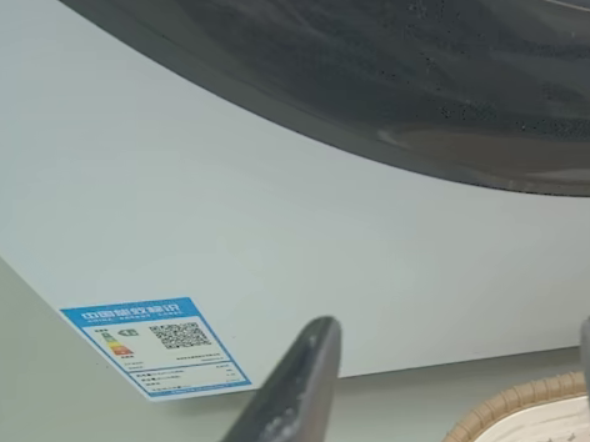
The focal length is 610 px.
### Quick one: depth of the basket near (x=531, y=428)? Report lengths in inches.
It's 12.5 inches away.

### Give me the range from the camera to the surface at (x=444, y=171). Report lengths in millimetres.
228 millimetres or so.

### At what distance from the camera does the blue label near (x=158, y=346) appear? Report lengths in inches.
I'd say 15.5 inches.

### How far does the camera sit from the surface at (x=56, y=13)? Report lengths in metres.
Close to 0.230 metres.

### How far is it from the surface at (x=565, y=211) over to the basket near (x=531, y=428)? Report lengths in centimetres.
About 12.8 centimetres.

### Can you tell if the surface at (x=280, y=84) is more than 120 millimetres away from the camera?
yes

